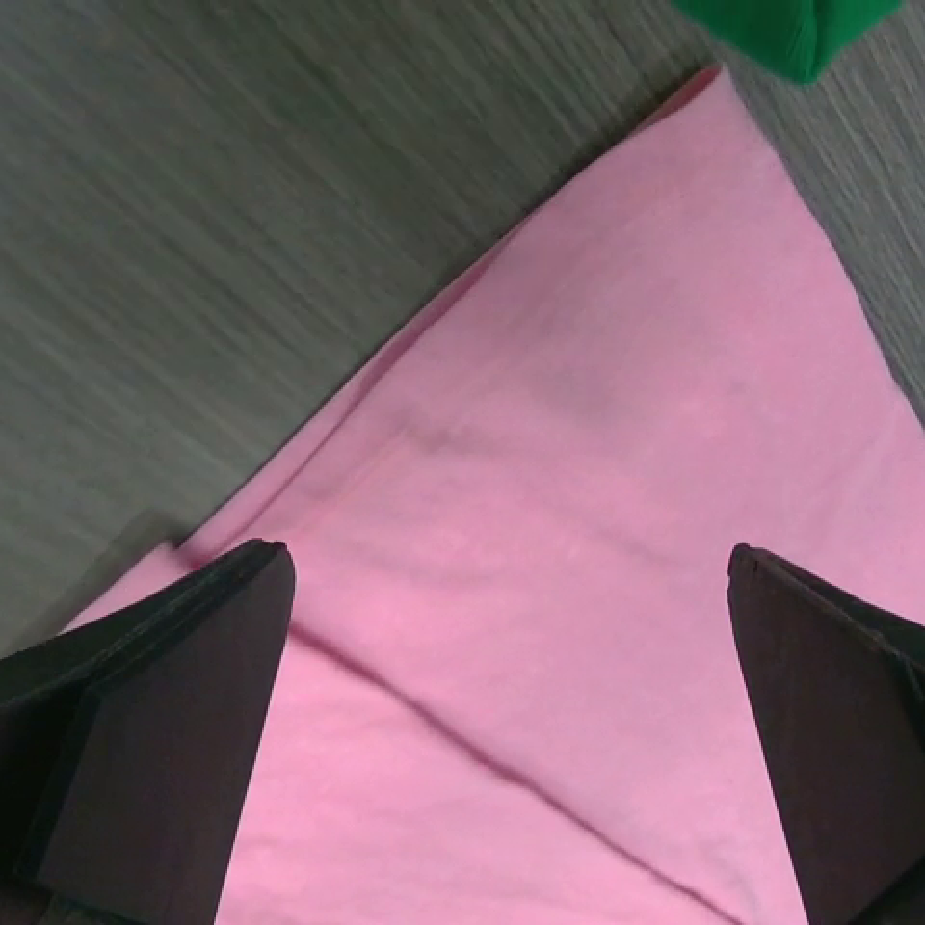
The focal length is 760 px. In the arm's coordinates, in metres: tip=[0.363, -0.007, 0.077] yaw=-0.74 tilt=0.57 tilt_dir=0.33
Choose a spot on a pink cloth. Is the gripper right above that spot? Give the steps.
Pink cloth: pixel (509, 740)
Going straight down, the gripper lands at: (442, 451)
Error right in the image ≈ 0.019 m
Error up in the image ≈ -0.104 m
Image right, in the arm's axes = (cos(yaw), sin(yaw)) = (cos(-0.74), sin(-0.74)) = (0.738, -0.674)
Image up, in the arm's axes = (-sin(yaw), cos(yaw)) = (0.674, 0.738)
Move = error right · image right + error up · image up = 0.019 · (0.738, -0.674) + (-0.104) · (0.674, 0.738) = (-0.056, -0.090) m
New position = tip + move = (0.363, -0.007) + (-0.056, -0.090) = (0.307, -0.097) m
Distance to move = √((-0.056)² + (-0.090)²) = 0.106 m
Lined up (within 0.02 m)? 0.106 ≥ 0.02, so no
